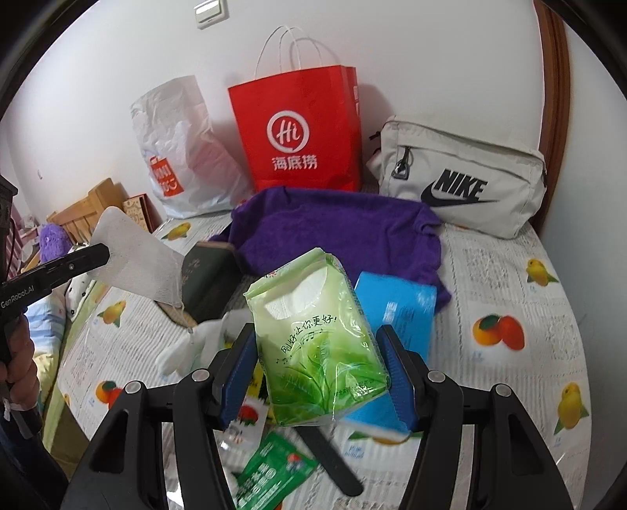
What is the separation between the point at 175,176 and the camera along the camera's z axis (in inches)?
16.26

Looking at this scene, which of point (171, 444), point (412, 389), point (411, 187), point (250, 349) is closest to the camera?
point (412, 389)

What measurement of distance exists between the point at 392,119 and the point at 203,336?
1.513 ft

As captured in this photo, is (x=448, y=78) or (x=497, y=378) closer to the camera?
(x=497, y=378)

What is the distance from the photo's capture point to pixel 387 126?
0.388 m

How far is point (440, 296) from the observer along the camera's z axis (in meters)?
0.284

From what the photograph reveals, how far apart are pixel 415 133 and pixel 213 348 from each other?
1.475 feet

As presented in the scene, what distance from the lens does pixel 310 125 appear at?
37.7 centimetres

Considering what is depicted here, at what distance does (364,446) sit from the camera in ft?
0.584

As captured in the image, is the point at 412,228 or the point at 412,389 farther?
the point at 412,228

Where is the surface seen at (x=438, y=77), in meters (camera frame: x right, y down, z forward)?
(0.255, -0.402, 0.346)

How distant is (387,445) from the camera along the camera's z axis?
17.5 cm

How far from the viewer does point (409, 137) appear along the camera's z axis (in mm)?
365

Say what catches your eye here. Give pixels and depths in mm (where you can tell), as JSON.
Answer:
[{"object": "green packet", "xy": [269, 474]}, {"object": "green tissue pack", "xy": [317, 337], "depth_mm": 102}, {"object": "white glove", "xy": [188, 345], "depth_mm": 224}]

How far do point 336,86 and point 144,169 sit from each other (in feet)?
2.418

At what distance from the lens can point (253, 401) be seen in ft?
0.684

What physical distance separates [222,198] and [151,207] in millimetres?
533

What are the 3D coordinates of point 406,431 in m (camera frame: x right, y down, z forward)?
(0.066, 0.125, 0.143)
